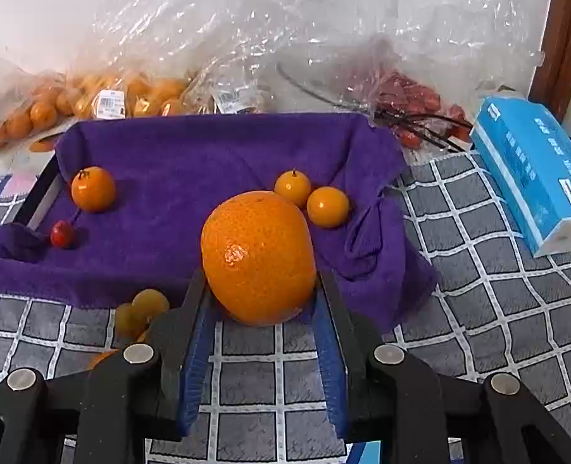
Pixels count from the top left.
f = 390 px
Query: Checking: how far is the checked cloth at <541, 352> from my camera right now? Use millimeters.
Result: Its depth is about 233 millimeters.
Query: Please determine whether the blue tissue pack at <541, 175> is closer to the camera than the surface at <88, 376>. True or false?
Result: False.
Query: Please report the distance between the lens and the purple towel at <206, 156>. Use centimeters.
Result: It's about 39.0 centimeters away.
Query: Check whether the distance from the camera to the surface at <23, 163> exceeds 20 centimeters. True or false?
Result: True.
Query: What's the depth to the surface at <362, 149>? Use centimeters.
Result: It's 35.3 centimeters away.
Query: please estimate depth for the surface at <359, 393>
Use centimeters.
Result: 7.2 centimeters, roughly.
